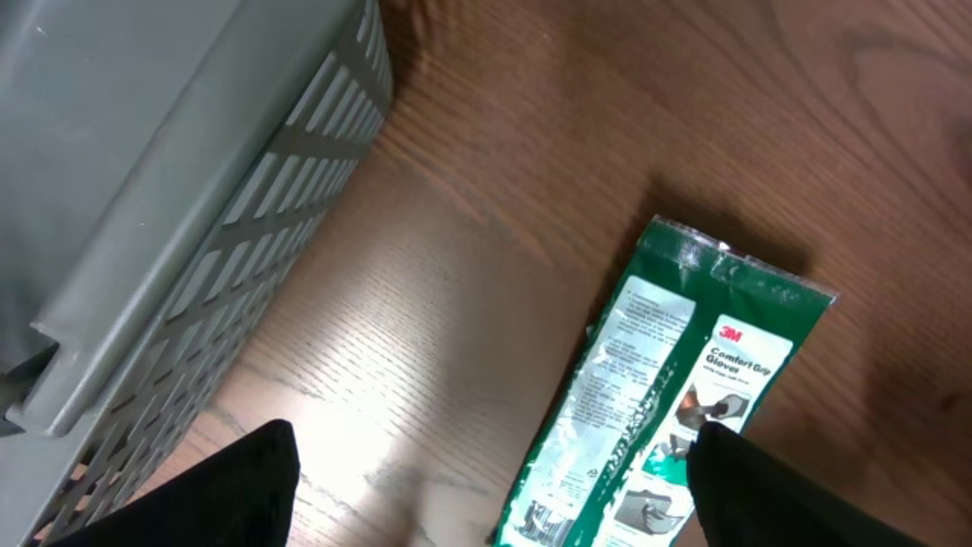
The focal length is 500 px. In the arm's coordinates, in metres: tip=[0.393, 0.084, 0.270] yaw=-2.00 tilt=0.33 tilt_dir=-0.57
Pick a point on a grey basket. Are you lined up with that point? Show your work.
Grey basket: pixel (160, 283)
Spot straight below the gripper: (470, 268)
Error right in the image ≈ -0.074 m
Error up in the image ≈ 0.028 m (measured in the arm's xy plane; from this camera angle, the point appears below the landing spot)
Image right, in the arm's axes = (cos(yaw), sin(yaw)) = (cos(-2.00), sin(-2.00)) = (-0.416, -0.909)
Image up, in the arm's axes = (-sin(yaw), cos(yaw)) = (0.909, -0.416)
Move = error right · image right + error up · image up = -0.074 · (-0.416, -0.909) + 0.028 · (0.909, -0.416) = (0.056, 0.056) m
Goal = tip + move = (0.393, 0.084) + (0.056, 0.056) = (0.449, 0.140) m
Distance to move = √(0.056² + 0.056²) = 0.079 m
Lined up (within 0.02 m)? 0.079 ≥ 0.02, so no
